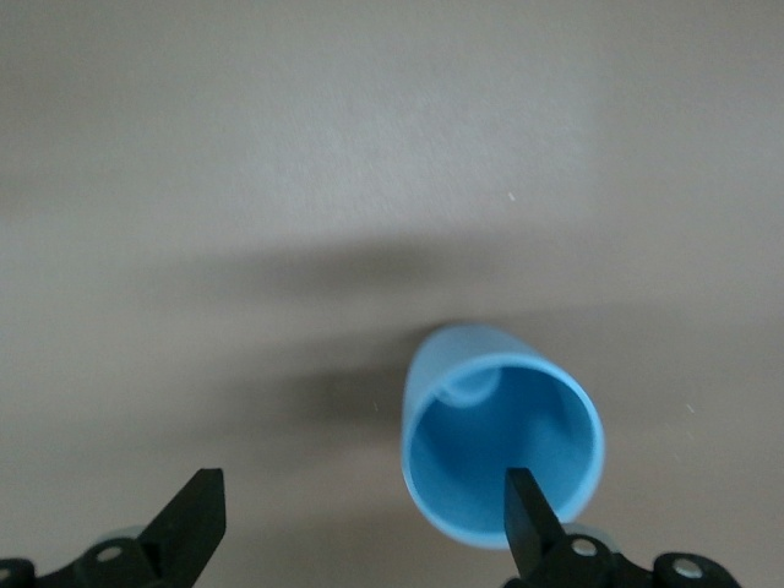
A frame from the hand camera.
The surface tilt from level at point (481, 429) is 78 deg.
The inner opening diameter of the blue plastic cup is 7.7 centimeters.
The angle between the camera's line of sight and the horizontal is 78 deg.
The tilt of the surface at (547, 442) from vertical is 7 deg.
